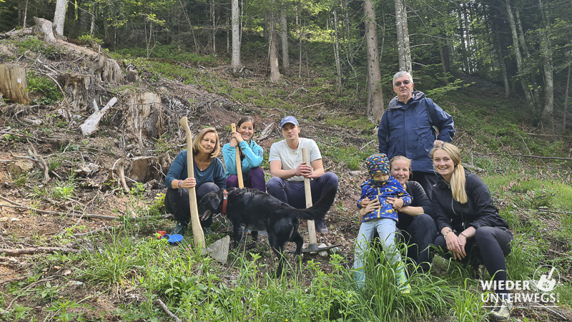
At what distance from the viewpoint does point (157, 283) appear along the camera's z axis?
2664 millimetres

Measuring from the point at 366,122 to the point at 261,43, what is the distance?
44.4ft

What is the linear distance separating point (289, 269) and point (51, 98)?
6.95 meters

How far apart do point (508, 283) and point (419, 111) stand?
233 centimetres

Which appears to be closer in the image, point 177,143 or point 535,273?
point 535,273

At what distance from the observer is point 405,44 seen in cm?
1024

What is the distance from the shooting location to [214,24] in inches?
801

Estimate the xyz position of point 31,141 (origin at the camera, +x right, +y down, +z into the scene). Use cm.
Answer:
(-479, -37, 561)

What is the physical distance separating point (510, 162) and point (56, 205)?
12771mm

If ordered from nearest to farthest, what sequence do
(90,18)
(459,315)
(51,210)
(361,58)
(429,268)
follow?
(459,315) < (429,268) < (51,210) < (361,58) < (90,18)

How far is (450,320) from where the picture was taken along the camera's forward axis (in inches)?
100

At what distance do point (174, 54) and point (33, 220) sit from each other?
16801 mm

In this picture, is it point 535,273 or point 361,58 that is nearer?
point 535,273

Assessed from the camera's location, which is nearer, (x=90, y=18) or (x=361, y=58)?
(x=361, y=58)

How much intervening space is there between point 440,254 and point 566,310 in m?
1.14

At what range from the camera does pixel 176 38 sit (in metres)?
21.6

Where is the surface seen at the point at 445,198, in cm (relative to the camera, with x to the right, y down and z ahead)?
(179, 42, 335)

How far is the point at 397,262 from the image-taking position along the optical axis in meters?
2.69

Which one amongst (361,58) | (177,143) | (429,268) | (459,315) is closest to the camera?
(459,315)

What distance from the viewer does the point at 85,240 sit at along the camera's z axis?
3426mm

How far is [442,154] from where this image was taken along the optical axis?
3.30 m

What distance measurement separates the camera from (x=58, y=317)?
215 cm

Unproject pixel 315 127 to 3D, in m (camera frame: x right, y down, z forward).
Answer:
(1.08, -1.21, 10.83)
